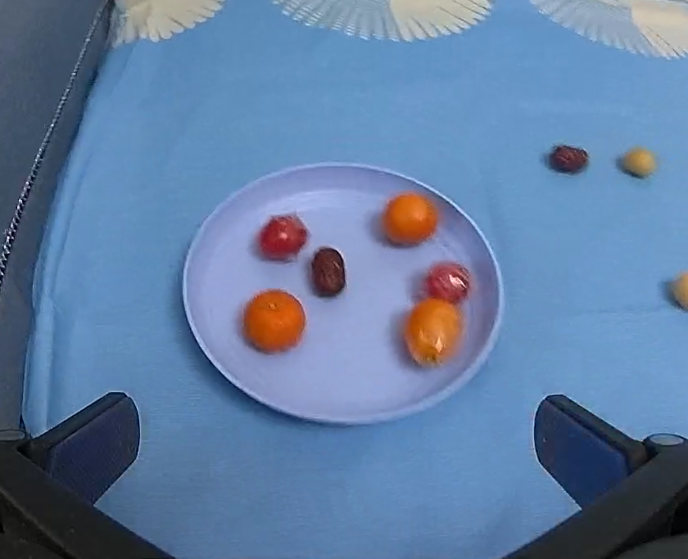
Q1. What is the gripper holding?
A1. Nothing; it's open and empty.

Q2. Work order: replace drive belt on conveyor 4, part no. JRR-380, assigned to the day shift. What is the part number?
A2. JRR-380

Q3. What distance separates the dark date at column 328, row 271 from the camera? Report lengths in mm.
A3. Approximately 384 mm.

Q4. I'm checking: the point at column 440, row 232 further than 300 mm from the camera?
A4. Yes

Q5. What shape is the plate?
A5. The plate is round, looking slightly oval from this angle.

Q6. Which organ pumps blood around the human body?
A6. The heart

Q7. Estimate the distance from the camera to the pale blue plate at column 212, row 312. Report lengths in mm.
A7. It's about 372 mm away.

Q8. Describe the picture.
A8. A pale lavender-blue plate holding orange, red and dark brown fruit-like items sits on a blue cloth, with a few more small items to the right and two gripper fingers at the bottom.

